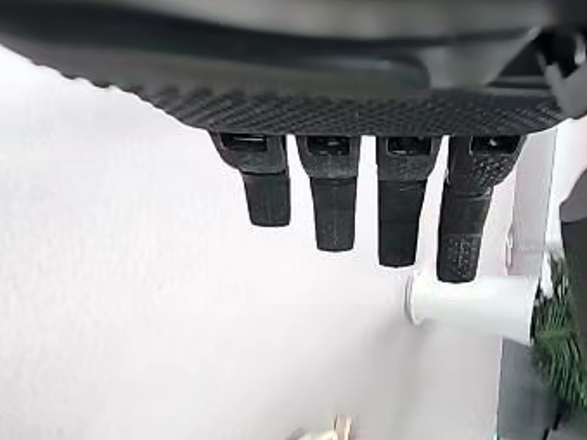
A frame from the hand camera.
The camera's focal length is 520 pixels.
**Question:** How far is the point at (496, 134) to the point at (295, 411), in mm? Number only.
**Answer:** 1240

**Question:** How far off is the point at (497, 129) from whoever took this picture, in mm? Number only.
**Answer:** 86

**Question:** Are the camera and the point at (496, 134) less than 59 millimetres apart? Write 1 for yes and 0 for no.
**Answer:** 0

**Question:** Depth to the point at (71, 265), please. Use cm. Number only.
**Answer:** 75.8

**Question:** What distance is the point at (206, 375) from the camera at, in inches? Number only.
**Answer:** 38.6

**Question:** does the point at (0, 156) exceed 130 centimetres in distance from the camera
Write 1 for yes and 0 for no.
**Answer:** 0

